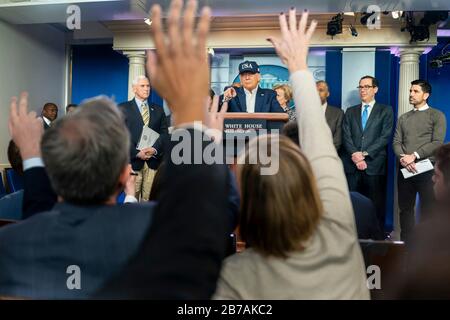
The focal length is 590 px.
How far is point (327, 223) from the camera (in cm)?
290.1
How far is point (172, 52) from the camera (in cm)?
270.3
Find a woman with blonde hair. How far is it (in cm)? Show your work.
Position in the image: (296, 203)
Edges: (294, 9), (294, 297)
Size in pixels = 297 − 9 = 288 px
Actual size ≈ 140.9 cm
Distance from the camera = focal length × actual size ÷ size in pixels = 590 × 140.9 ÷ 288 = 288.6 cm
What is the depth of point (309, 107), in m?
3.002
